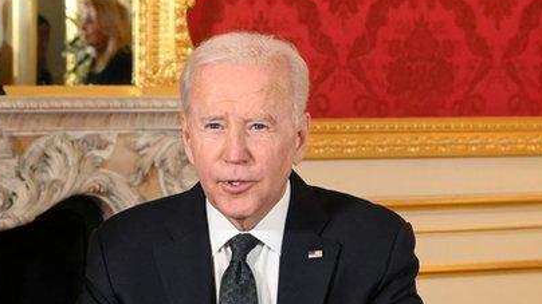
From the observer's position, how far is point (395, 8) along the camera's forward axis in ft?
17.4

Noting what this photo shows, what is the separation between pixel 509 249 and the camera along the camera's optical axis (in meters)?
5.56

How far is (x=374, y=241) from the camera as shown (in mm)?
2518

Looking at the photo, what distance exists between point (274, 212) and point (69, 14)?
2.21m

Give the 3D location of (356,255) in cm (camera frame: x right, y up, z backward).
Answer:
(13, -16, -249)

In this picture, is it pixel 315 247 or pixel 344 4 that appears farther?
pixel 344 4

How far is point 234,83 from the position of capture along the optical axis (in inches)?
94.6

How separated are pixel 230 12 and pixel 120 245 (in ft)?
8.36

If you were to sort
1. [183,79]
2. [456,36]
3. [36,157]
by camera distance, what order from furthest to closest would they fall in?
[456,36] > [36,157] > [183,79]

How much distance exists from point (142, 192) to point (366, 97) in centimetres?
93

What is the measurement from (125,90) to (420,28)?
3.83ft

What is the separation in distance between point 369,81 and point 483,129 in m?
0.47

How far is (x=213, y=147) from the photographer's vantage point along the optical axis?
7.88ft

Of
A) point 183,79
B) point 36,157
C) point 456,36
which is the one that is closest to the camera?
point 183,79

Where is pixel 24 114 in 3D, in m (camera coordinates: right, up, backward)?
(-0.71, 0.11, -4.46)

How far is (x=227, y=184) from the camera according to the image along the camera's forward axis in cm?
242

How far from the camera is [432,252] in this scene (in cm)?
539

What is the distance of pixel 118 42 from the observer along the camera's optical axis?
4.71m

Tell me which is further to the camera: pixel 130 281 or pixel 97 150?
pixel 97 150

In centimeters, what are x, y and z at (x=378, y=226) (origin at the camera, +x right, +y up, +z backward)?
(17, -12, -254)

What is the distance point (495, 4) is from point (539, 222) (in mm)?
794

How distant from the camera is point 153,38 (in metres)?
4.77

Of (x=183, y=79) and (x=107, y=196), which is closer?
(x=183, y=79)
